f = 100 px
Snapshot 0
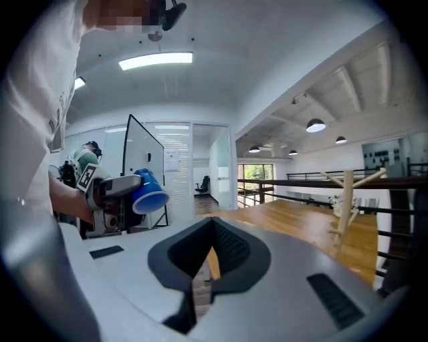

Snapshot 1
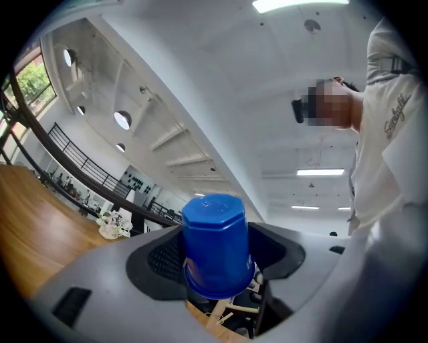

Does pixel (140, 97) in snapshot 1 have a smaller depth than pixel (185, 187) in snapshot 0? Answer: No.
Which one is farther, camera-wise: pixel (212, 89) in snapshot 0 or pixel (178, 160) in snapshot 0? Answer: Pixel (212, 89) in snapshot 0.
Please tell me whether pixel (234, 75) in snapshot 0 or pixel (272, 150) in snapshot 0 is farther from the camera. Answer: Pixel (272, 150) in snapshot 0.
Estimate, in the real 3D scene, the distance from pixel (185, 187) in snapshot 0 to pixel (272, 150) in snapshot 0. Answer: About 4.95 m.
